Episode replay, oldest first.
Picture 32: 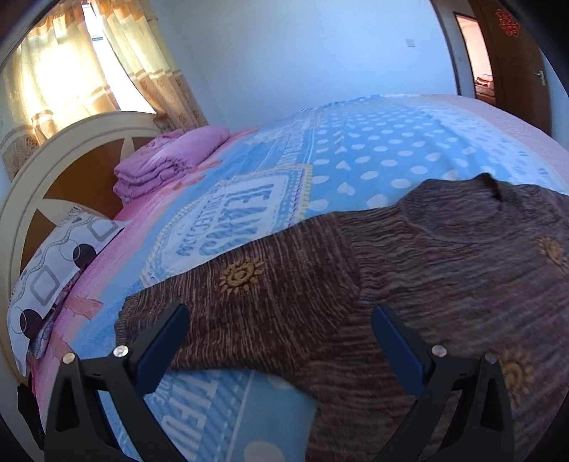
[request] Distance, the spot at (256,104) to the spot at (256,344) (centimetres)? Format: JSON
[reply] {"value_cm": 216.9}
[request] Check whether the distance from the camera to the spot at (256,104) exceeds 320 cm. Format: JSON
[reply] {"value": false}
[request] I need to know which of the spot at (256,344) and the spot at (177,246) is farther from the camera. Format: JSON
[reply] {"value": "spot at (177,246)"}
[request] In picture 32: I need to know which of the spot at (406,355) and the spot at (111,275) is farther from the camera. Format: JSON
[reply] {"value": "spot at (111,275)"}
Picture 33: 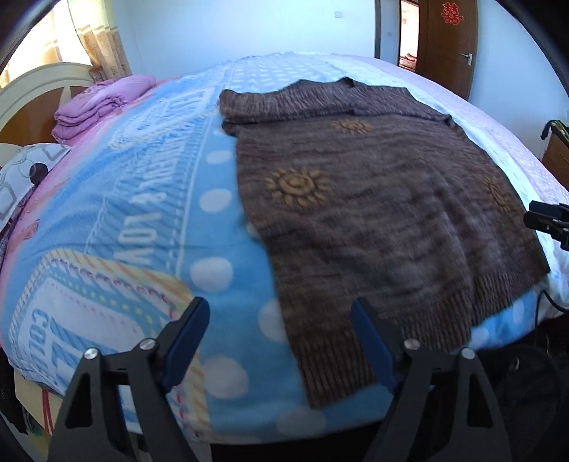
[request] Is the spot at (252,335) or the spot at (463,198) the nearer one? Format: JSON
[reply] {"value": "spot at (252,335)"}
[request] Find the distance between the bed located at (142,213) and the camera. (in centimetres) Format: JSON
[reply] {"value_cm": 18.1}
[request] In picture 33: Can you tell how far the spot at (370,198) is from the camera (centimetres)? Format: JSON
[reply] {"value_cm": 16.7}
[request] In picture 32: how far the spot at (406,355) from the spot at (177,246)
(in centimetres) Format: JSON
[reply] {"value_cm": 35.6}
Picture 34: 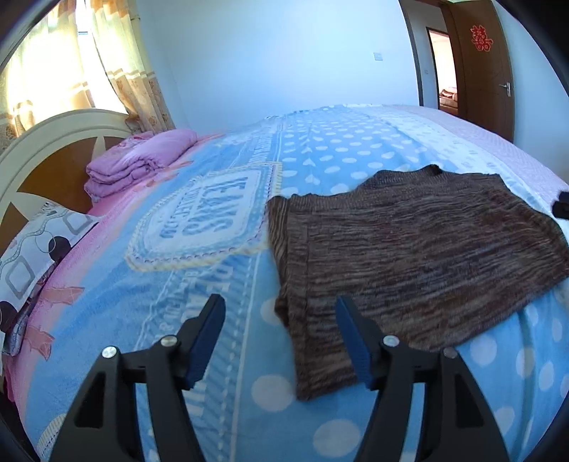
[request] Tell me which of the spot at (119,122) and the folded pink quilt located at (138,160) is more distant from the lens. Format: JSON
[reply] {"value": "spot at (119,122)"}
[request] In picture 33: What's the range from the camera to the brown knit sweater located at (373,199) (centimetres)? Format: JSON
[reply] {"value_cm": 16.7}
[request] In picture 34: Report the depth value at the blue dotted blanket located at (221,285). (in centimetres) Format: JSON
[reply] {"value_cm": 22.1}
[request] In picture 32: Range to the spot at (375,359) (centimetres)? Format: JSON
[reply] {"value_cm": 12.2}
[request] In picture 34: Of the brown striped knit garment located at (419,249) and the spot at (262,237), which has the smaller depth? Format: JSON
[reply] {"value": "brown striped knit garment located at (419,249)"}
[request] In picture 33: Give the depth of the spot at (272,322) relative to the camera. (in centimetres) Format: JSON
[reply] {"value_cm": 12.7}
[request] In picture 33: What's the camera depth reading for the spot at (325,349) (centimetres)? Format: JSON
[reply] {"value_cm": 11.4}
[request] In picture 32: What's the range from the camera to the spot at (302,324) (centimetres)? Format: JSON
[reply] {"value_cm": 16.3}
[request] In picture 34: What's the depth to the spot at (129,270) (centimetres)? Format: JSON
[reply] {"value_cm": 27.5}
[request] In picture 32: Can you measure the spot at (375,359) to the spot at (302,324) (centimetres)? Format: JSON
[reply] {"value_cm": 6.4}
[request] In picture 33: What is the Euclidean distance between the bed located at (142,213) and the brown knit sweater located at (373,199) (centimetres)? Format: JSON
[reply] {"value_cm": 21.1}
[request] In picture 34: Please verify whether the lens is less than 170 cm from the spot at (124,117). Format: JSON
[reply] {"value": true}
